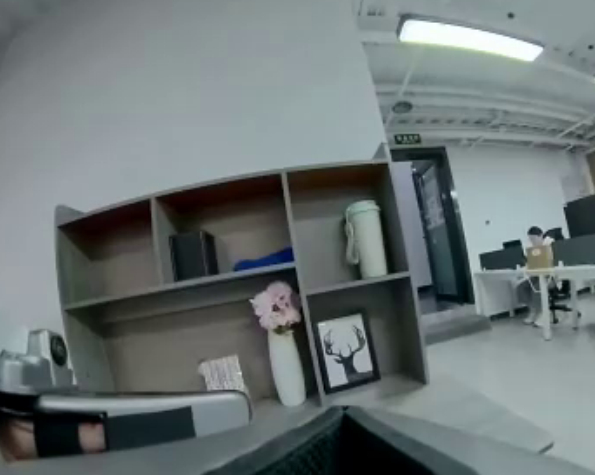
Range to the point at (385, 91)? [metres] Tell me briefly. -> The depth is 2.37 m.
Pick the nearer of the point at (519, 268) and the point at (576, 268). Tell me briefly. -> The point at (576, 268) is closer.
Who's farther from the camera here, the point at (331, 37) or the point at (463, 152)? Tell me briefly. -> I think the point at (463, 152).
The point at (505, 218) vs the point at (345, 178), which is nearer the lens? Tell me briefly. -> The point at (345, 178), I think.
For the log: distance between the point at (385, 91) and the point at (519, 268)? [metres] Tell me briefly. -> I get 2.35 m.
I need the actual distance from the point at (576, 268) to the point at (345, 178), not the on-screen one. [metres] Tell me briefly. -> About 2.32 m, straight-line.
